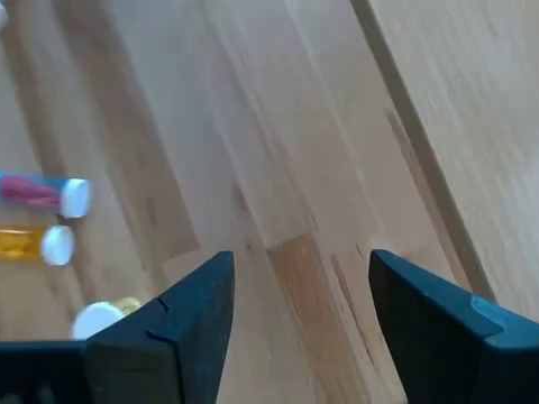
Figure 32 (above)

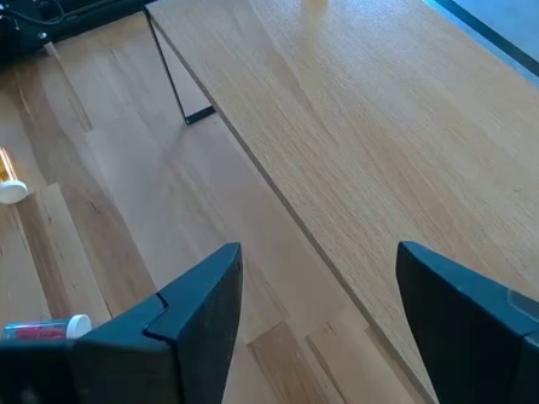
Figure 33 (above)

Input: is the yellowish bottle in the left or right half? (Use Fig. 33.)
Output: left
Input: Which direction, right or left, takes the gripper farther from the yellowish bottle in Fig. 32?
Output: right
